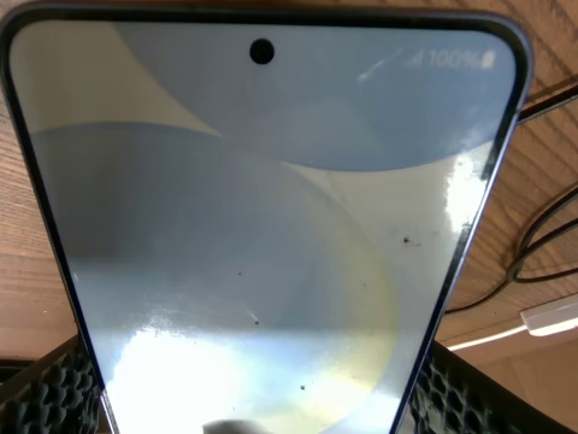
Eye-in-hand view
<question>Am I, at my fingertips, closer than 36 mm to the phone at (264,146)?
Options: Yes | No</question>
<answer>No</answer>
